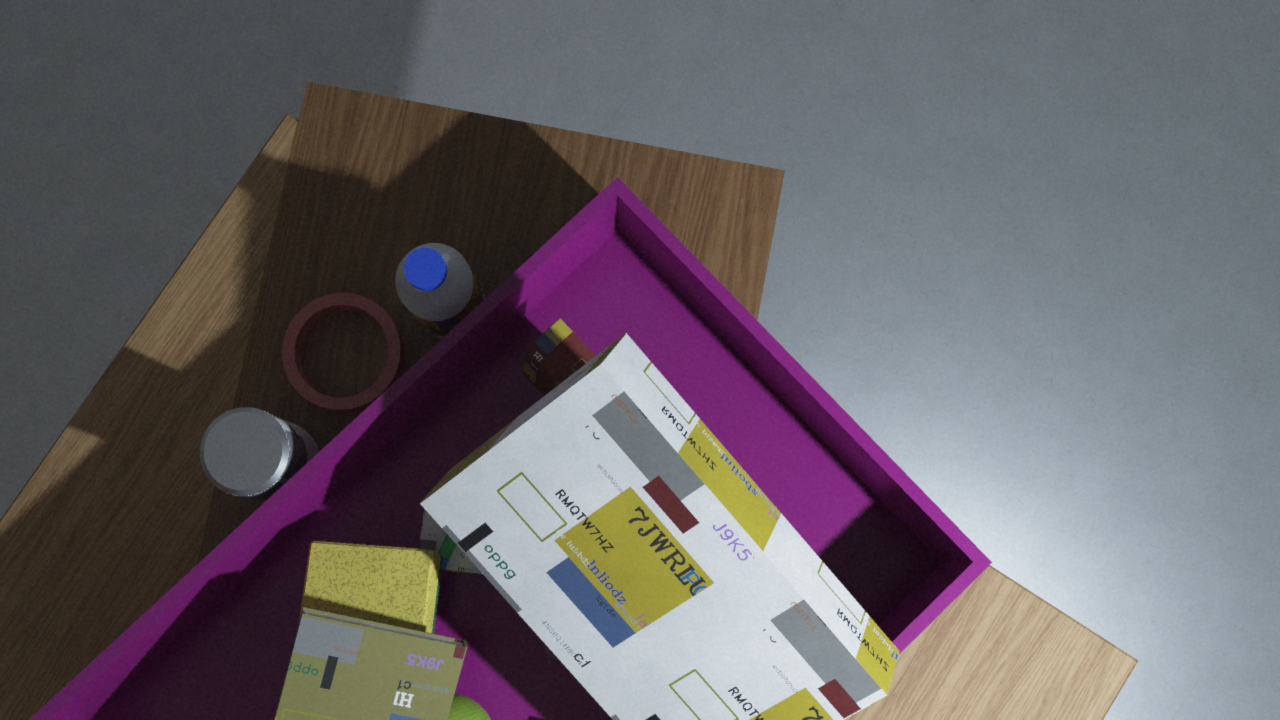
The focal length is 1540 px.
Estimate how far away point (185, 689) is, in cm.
122.6
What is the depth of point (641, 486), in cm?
103.6
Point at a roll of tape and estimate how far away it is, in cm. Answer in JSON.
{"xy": [310, 319], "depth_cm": 125.2}
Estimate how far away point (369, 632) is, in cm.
109.2
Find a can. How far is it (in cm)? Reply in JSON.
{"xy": [254, 452], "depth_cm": 113.3}
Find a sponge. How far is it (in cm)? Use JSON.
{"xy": [374, 583], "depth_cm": 115.9}
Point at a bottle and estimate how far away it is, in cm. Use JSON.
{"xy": [437, 287], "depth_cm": 112.5}
